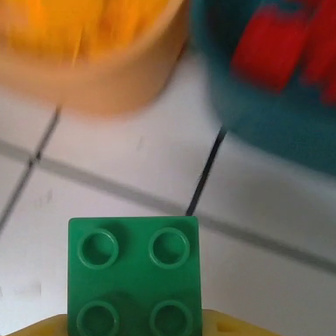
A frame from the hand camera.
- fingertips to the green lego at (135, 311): 2.6 centimetres
